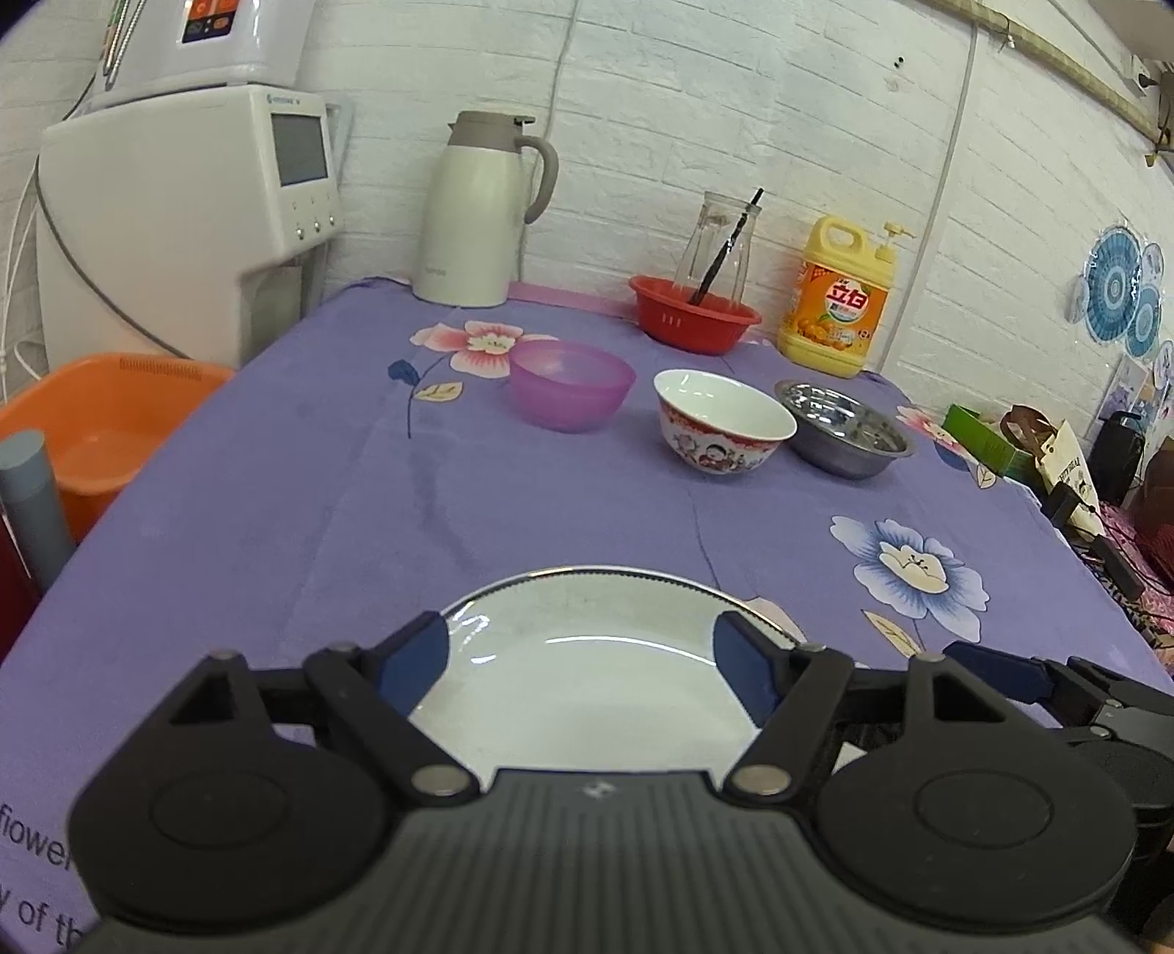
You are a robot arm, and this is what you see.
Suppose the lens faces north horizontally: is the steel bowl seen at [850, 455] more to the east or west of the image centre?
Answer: east
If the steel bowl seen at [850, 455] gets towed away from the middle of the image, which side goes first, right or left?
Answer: right
